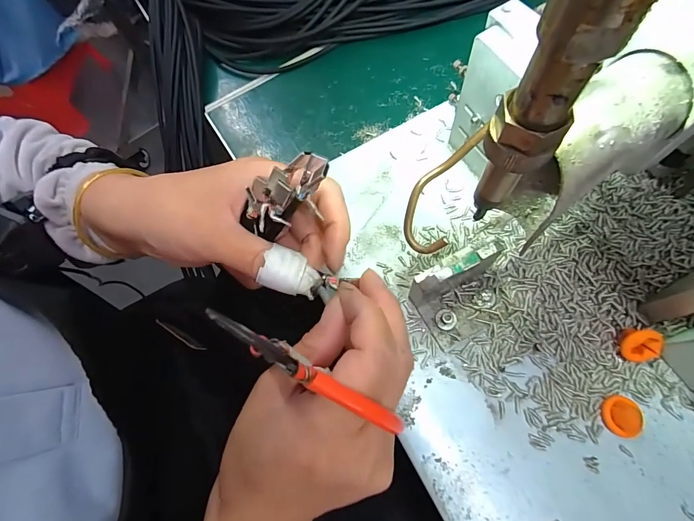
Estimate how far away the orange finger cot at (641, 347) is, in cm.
19.9
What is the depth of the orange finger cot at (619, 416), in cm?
19.0
